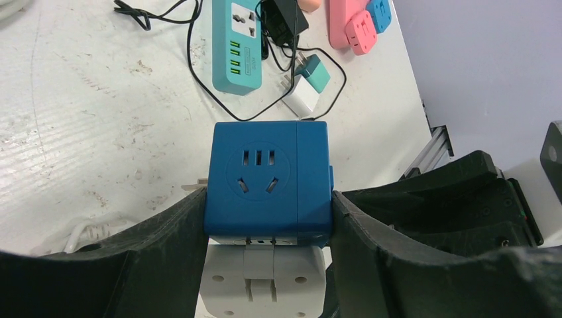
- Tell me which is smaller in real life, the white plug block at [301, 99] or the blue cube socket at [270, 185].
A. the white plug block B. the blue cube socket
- A
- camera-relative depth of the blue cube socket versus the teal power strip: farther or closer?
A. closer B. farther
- A
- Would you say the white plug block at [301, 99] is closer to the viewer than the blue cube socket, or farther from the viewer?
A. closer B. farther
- B
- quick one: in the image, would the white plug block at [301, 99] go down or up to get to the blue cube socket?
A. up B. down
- B
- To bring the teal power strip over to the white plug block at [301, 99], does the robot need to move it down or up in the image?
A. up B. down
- B
